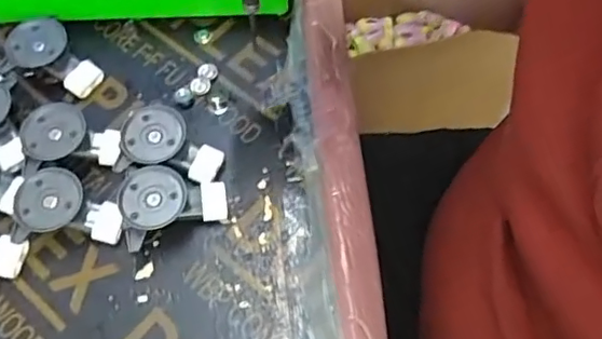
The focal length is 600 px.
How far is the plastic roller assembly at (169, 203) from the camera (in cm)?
39.3
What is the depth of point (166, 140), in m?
0.397
